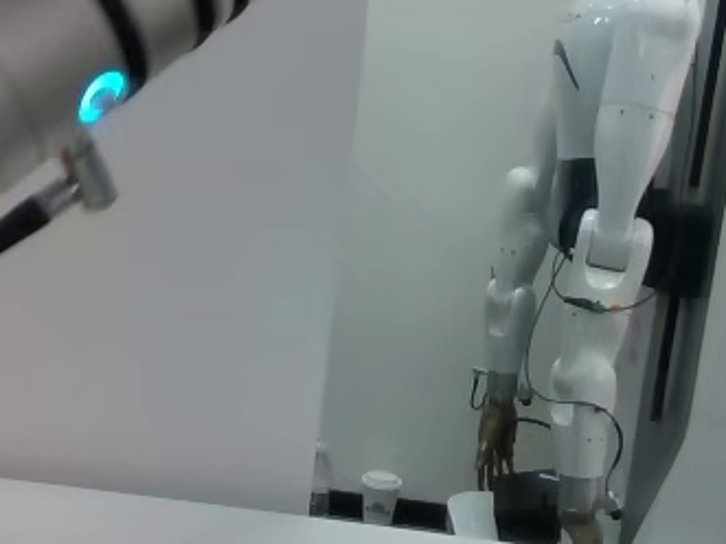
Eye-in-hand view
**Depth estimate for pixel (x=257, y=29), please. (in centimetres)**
~77.0 centimetres

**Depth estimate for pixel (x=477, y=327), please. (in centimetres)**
~265.1 centimetres

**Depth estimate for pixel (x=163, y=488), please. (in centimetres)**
~81.2 centimetres

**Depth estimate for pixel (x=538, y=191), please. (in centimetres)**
~226.7 centimetres

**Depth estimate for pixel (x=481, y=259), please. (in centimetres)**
~262.9 centimetres

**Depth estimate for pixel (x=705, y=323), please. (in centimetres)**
~203.7 centimetres

